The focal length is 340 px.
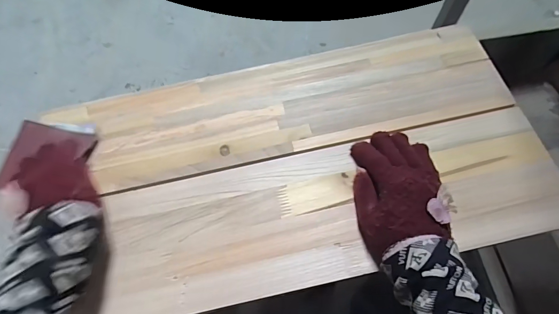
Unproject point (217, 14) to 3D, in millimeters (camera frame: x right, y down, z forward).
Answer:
(-223, -509, 1200)

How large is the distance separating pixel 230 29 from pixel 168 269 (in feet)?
3.302

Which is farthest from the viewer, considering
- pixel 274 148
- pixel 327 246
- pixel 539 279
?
pixel 539 279

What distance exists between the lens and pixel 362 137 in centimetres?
42.6

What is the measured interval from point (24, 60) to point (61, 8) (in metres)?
0.246

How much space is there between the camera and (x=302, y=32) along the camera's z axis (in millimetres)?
1173

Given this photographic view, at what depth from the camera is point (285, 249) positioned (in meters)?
0.383

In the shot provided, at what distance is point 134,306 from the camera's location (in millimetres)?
367

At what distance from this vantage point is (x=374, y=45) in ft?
1.635

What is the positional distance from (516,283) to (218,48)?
1017 mm

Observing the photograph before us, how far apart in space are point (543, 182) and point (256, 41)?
957mm

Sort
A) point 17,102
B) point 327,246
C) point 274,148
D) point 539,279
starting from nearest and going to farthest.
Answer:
point 327,246
point 274,148
point 539,279
point 17,102

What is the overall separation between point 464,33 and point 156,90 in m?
0.461

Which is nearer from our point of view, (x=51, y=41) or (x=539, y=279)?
(x=539, y=279)

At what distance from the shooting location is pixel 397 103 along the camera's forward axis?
45.4 cm

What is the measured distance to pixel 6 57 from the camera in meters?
1.123

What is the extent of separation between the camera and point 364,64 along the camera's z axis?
0.482 meters

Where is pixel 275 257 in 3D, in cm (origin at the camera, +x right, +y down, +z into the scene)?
(-0.5, 11.4, 38.2)

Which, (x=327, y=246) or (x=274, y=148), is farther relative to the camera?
(x=274, y=148)

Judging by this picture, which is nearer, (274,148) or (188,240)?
(188,240)

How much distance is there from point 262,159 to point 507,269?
1.682 feet

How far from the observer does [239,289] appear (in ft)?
1.223

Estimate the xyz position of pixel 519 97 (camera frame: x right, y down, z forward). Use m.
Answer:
(0.520, -0.128, 0.727)
